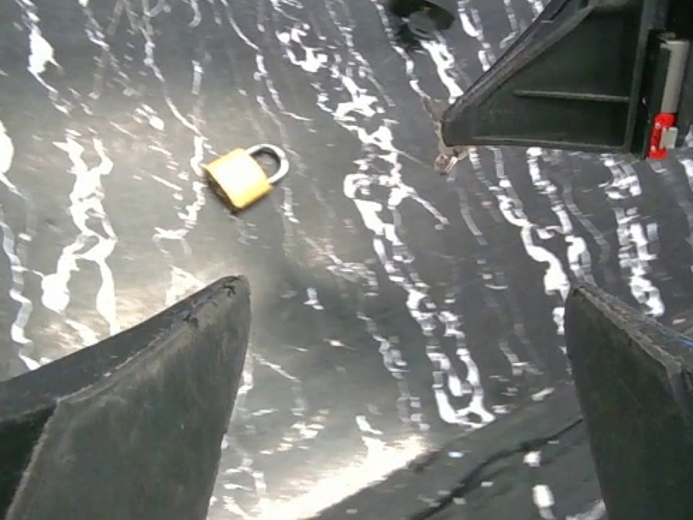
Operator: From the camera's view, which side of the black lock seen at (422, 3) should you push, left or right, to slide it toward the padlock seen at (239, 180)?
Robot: right
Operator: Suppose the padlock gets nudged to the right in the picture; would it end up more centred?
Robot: yes
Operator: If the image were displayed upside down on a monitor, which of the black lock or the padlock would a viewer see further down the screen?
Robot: the black lock
